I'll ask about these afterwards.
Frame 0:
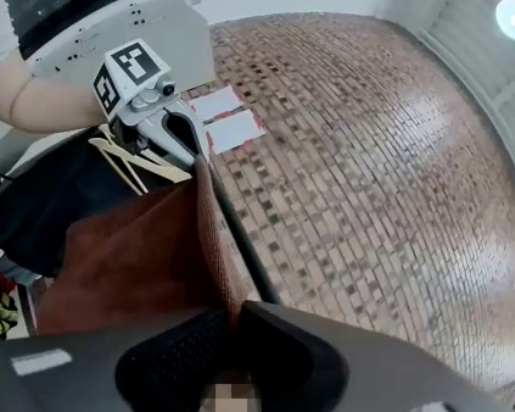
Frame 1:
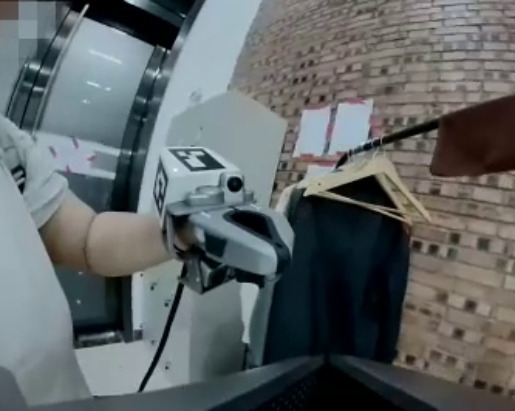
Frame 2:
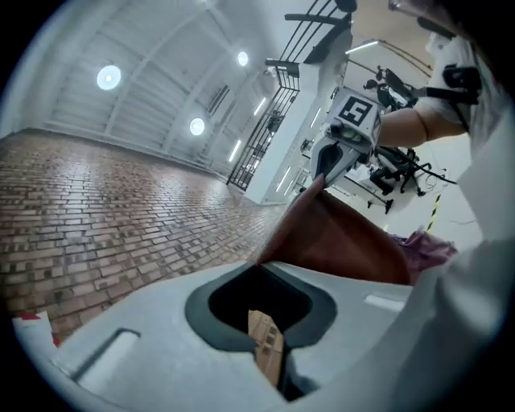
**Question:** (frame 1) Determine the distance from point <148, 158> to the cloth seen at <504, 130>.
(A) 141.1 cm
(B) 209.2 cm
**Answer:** (B)

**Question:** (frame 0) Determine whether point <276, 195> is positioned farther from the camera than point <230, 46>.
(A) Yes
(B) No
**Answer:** (B)

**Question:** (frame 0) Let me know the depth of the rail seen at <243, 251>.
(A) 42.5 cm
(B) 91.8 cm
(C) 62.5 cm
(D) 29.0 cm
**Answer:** (D)

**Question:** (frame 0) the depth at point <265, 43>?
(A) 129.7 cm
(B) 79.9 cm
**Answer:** (A)

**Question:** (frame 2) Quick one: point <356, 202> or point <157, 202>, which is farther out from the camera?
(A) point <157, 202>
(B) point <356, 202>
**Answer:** (B)

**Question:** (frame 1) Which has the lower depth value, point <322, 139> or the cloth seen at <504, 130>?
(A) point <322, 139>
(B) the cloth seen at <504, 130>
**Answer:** (B)

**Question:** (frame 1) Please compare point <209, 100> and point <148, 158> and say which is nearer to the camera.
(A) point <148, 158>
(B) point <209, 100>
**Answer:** (B)

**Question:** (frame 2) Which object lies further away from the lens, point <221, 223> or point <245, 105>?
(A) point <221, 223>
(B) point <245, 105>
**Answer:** (B)

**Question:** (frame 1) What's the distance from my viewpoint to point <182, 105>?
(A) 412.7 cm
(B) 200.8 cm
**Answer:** (B)

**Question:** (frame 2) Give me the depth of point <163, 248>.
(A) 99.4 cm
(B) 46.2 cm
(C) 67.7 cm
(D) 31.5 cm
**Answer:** (C)

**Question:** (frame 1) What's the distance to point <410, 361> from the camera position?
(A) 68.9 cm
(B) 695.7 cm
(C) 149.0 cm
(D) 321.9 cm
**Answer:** (A)

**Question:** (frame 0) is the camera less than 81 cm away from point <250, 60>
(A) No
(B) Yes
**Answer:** (A)

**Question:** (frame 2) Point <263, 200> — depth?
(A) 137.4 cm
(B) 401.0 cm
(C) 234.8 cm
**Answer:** (B)

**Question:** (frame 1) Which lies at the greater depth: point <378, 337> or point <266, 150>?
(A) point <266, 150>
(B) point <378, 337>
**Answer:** (A)

